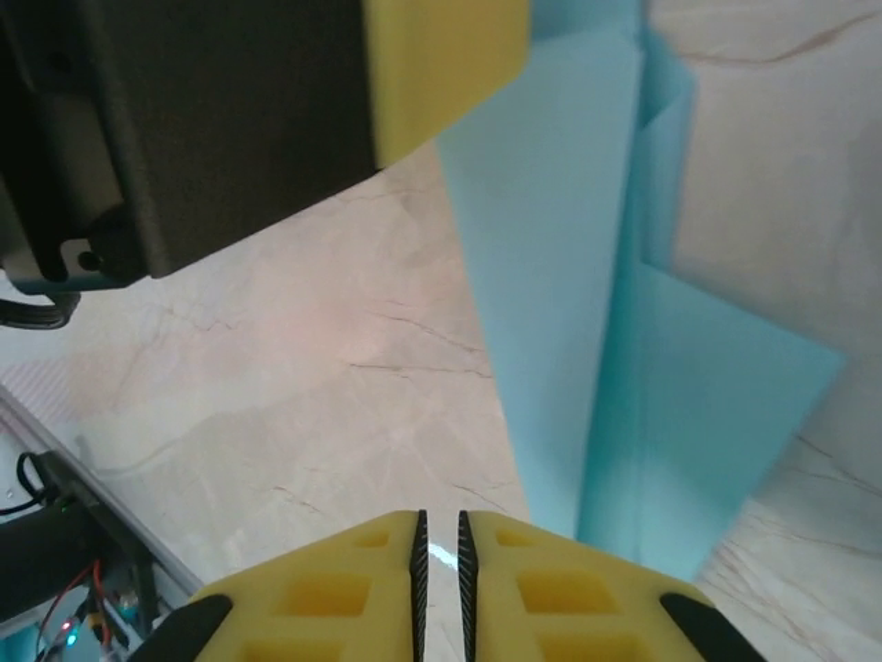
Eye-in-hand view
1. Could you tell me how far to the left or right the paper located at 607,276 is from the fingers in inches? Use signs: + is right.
+1.3
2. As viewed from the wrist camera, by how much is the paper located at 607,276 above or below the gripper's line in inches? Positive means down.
-1.3
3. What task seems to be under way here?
A robot seems to be folding or handling a light blue sheet that looks like paper.
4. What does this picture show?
A wrist-camera view shows yellow gripper fingers above a marble-patterned surface with a folded light blue sheet on it, a black and yellow device at the upper left, and some wiring at the lower left.
